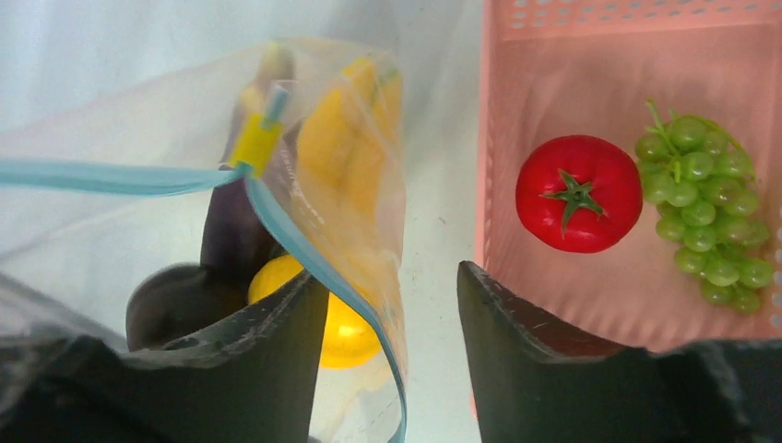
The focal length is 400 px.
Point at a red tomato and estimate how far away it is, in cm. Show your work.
Position in the image: (579, 200)
Edges: (579, 135), (579, 252)
Size in pixels = 252 - 135 = 117 px
Physical size ~ 7.6 cm
Distance = focal length * physical size / size in pixels = 400 * 7.6 / 117 = 26.0 cm
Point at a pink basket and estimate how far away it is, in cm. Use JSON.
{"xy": [585, 55], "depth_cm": 30.3}
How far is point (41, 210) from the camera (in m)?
0.442
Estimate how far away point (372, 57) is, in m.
0.343
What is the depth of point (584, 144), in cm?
25.2
